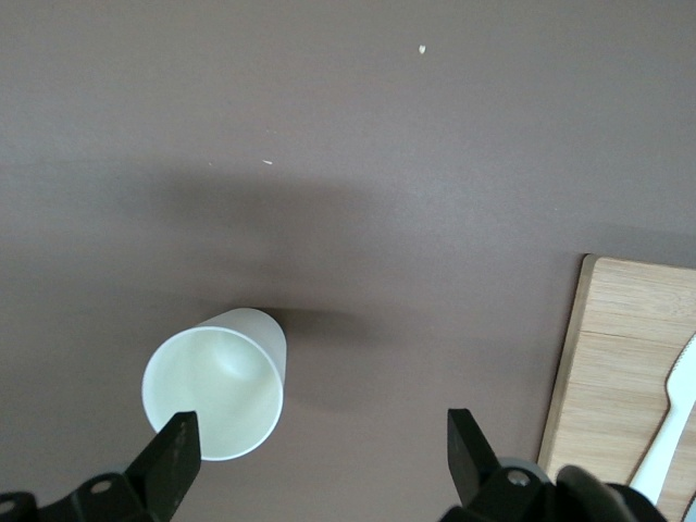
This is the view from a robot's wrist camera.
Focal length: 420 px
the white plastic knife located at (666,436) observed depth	29.3 cm
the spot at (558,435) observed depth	29.6 cm
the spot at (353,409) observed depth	30.7 cm
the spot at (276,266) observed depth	29.4 cm
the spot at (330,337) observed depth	30.0 cm
